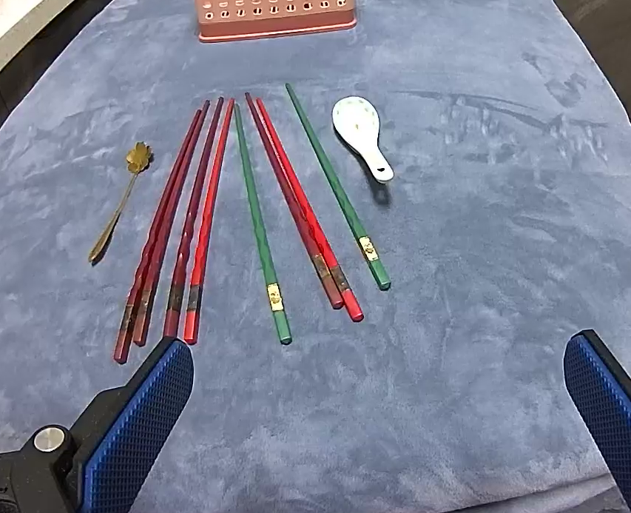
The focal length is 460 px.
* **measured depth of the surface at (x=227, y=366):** 27 cm
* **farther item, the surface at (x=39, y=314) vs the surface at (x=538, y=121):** The surface at (x=538, y=121)
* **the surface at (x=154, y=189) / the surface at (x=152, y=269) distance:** 8 cm
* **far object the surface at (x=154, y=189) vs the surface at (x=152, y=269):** The surface at (x=154, y=189)
